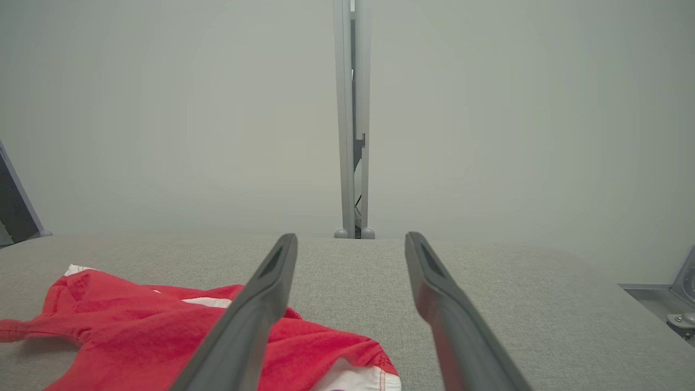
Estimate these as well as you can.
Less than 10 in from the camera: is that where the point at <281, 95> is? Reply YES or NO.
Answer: NO
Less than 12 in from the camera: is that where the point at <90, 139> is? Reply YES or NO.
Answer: NO
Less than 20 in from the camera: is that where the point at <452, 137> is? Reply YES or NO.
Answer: NO
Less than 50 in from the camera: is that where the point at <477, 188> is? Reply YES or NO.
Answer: YES
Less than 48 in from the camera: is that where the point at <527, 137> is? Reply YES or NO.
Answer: YES
